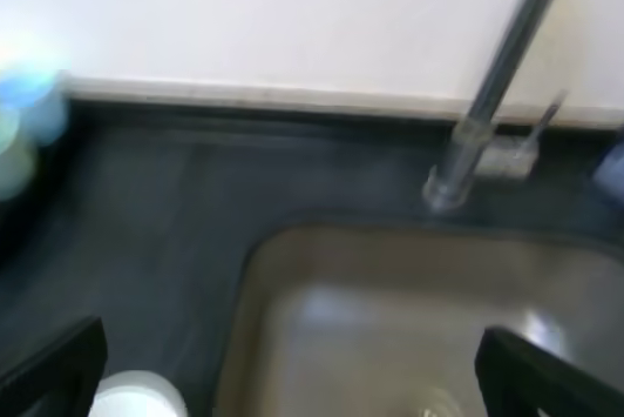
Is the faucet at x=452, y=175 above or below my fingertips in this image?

Above.

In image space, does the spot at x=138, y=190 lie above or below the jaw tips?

Above.

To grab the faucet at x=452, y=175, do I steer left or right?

Right.

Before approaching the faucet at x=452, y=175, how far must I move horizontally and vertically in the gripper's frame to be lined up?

Right 16.5 cm and down 9.2 cm.

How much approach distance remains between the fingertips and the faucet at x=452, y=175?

31.5 cm.

